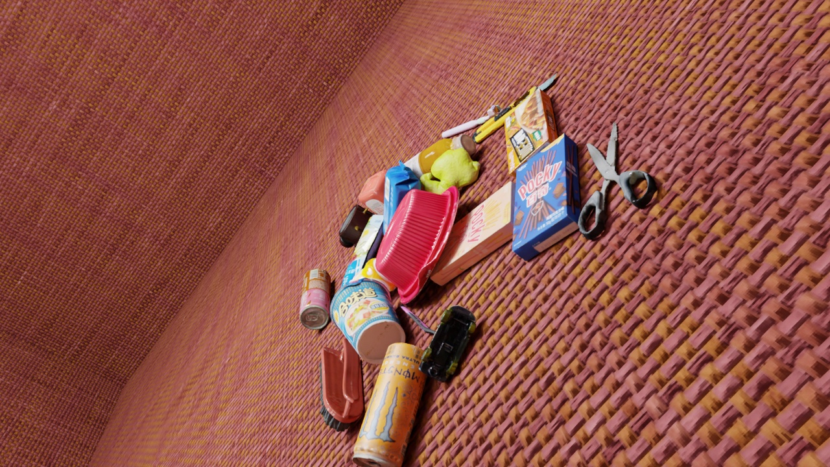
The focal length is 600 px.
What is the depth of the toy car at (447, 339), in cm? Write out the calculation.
Edges: (466, 308), (432, 378)
Physical span parallel to the image plane ~ 9.2 cm
Span in pixels = sqrt((466 - 432)**2 + (378 - 308)**2) = 78 px
Distance from the camera = focal length * physical span / span in pixels = 600 * 9.2 / 78 = 70.8 cm
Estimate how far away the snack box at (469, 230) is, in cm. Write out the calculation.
Edges: (511, 181), (432, 281)
Physical span parallel to the image plane ~ 17.4 cm
Span in pixels = sqrt((511 - 432)**2 + (281 - 181)**2) = 127 px
Distance from the camera = focal length * physical span / span in pixels = 600 * 17.4 / 127 = 82.2 cm
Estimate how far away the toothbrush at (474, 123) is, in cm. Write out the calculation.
Edges: (442, 138), (500, 107)
Physical span parallel to the image plane ~ 12.0 cm
Span in pixels = sqrt((500 - 442)**2 + (138 - 107)**2) = 66 px
Distance from the camera = focal length * physical span / span in pixels = 600 * 12.0 / 66 = 109.1 cm
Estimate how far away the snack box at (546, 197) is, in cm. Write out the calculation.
Edges: (563, 134), (526, 260)
Physical span parallel to the image plane ~ 16.0 cm
Span in pixels = sqrt((563 - 526)**2 + (260 - 134)**2) = 131 px
Distance from the camera = focal length * physical span / span in pixels = 600 * 16.0 / 131 = 73.3 cm
